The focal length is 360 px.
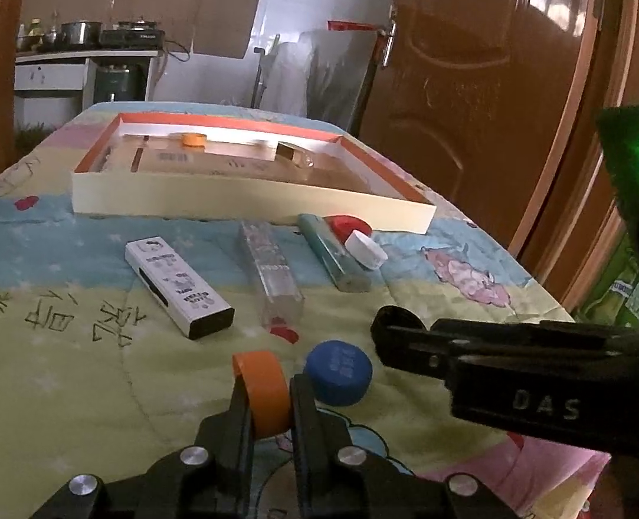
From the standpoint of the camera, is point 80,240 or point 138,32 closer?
point 80,240

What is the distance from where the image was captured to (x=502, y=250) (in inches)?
15.40

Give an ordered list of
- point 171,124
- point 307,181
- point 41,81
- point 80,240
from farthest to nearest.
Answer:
point 41,81 → point 171,124 → point 307,181 → point 80,240

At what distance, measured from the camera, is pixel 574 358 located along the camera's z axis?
8.8 cm

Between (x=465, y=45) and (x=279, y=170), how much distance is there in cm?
74.7

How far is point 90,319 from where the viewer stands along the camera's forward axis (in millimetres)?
142

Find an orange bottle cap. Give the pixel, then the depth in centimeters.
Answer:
(262, 391), 10.0 centimeters

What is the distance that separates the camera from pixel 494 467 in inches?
5.28

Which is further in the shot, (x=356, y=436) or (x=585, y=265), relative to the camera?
(x=585, y=265)

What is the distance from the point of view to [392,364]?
0.525 ft

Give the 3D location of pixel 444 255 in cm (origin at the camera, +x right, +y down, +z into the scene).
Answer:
(11.2, -0.5, 31.2)

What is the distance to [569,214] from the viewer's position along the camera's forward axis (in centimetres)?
56.4

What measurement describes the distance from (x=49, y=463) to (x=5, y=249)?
0.15m

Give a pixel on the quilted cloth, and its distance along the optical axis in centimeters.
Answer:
(1, 380), 9.6 centimeters

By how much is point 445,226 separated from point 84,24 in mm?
1900

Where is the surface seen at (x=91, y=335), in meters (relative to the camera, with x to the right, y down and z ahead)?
(-0.100, 0.032, 0.134)

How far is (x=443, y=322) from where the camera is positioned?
196 millimetres

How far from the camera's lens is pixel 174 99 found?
6.249 ft
